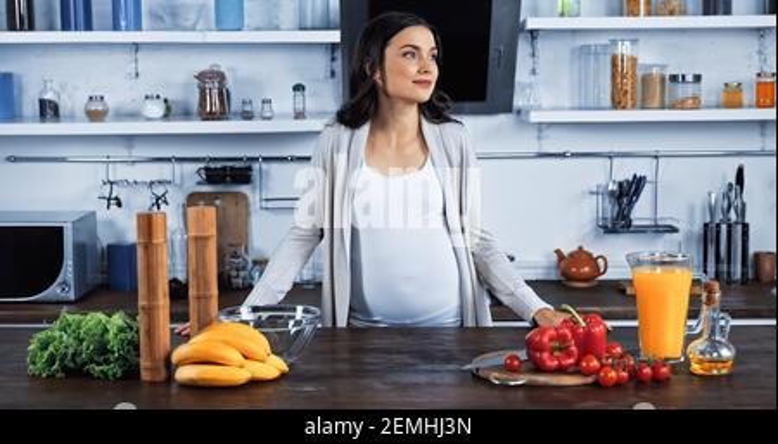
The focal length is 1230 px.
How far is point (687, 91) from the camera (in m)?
4.535
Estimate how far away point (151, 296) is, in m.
2.203
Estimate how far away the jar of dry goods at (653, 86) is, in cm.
454.3
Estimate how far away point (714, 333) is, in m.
2.203
